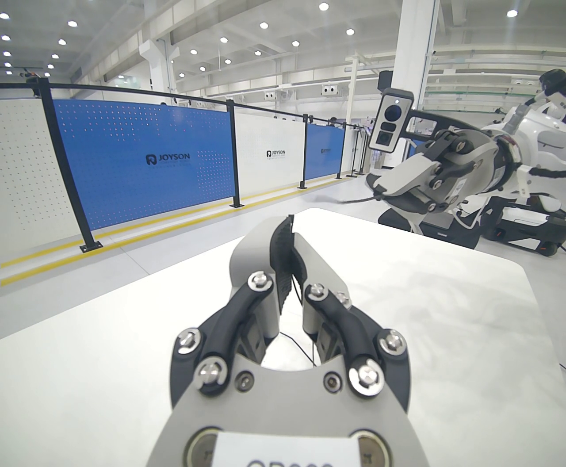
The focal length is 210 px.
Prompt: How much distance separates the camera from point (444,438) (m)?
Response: 0.18

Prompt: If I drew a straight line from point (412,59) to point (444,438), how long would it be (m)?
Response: 5.02

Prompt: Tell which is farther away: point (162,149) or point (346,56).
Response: point (346,56)

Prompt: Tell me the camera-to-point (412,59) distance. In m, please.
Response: 3.45

